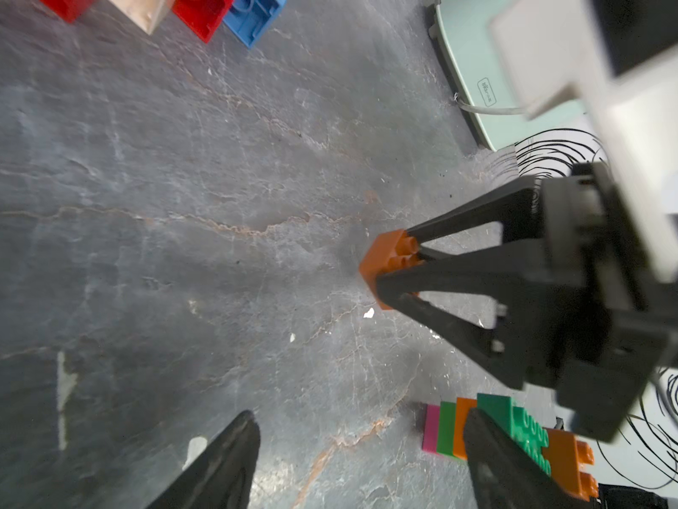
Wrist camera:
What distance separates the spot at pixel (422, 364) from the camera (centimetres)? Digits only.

23.0

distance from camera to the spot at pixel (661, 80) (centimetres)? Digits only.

6.4

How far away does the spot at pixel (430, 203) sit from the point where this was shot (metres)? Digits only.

0.292

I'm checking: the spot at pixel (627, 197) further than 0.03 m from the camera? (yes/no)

yes

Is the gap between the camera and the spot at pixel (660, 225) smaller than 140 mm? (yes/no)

yes

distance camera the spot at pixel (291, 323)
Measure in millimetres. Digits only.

147

